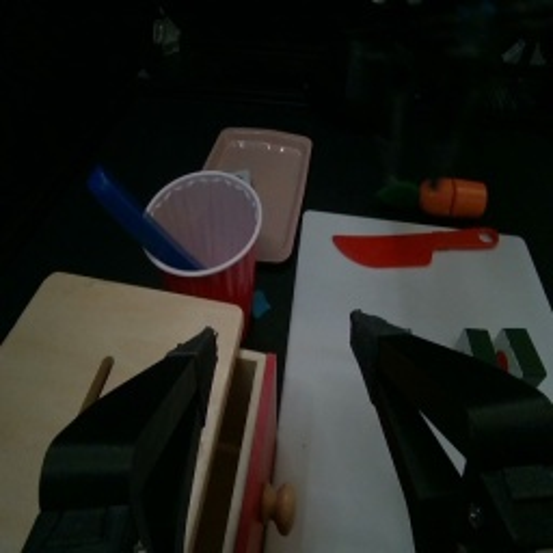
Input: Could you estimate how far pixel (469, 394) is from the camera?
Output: 7.9 cm
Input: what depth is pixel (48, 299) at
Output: 20.7 cm
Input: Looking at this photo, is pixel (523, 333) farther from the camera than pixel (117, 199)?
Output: yes
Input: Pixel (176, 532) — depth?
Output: 9.7 cm
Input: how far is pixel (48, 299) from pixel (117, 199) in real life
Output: 6.5 cm
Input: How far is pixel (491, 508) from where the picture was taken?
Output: 6.8 cm
